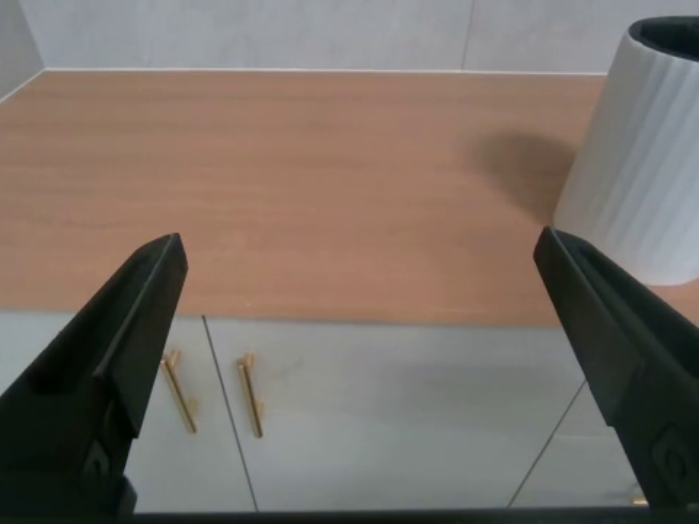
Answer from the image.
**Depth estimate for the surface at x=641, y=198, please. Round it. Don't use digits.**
Forty-one centimetres.

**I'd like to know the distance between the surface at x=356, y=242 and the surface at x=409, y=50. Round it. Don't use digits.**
Fifty-one centimetres.

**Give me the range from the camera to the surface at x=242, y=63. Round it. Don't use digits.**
Eighty-five centimetres.

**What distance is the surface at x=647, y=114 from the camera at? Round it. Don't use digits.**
Thirty-eight centimetres.

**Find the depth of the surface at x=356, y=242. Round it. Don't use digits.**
Forty-nine centimetres.

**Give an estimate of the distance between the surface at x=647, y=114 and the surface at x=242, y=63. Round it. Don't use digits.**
Sixty-eight centimetres.

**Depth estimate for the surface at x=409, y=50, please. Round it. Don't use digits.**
Eighty-four centimetres.

